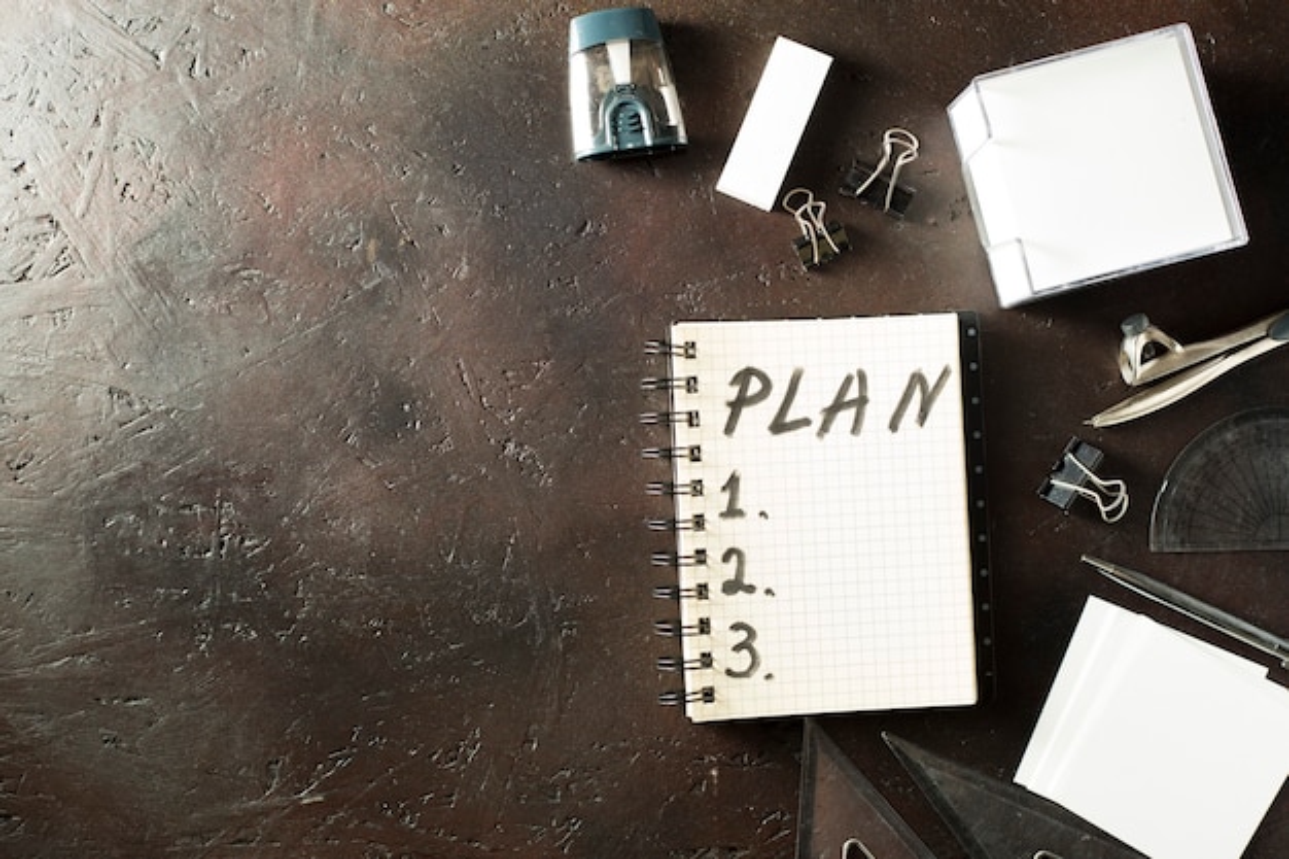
How far does the camera sit from the spot at column 1123, row 534? Use millimeters. Leave out the unit.
Answer: 677
need distance the white eraser located at column 775, row 124 to the spiral notebook located at column 822, row 516
Use millimeters. Leave out the unit.
Answer: 148
How much distance separates the camera from the black binder clip located at column 1084, row 483? Use millimeters. Leave out the unit.
Answer: 673
How far is it from the black binder clip located at column 1084, row 483 over to the small white paper block located at column 1096, row 165? Use millimeters. Leave out the unit.
Answer: 119
How far into the scene is the spiral notebook, counting from the camera? Use millimeters. Leave out the unit.
Answer: 668
Judging from the image, how far is the spot at column 287, row 639 from the spot at column 182, row 378? Use millimeters. Leave out the unit.
Answer: 106
Judging from the image, how far is the spot at column 1123, row 534 from the spot at column 225, row 583? Use millimeters. Leave out the unit.
Answer: 339
Depth estimate for the small white paper block located at column 1096, row 165, please. Use millimeters. Leave out the unit.
Answer: 641
